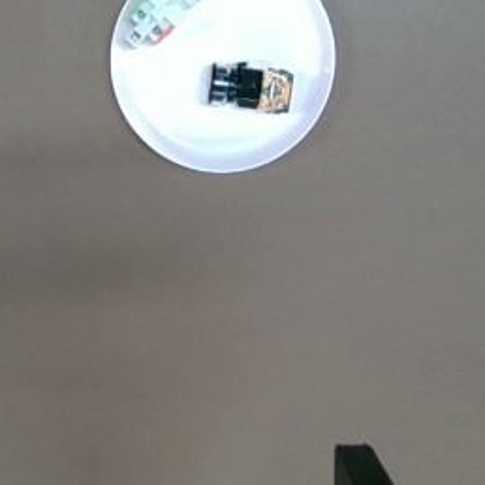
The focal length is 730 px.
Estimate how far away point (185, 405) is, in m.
0.679
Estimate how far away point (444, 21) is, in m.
0.596
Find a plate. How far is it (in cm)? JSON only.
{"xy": [262, 15], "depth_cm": 59.9}
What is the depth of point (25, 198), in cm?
64.8
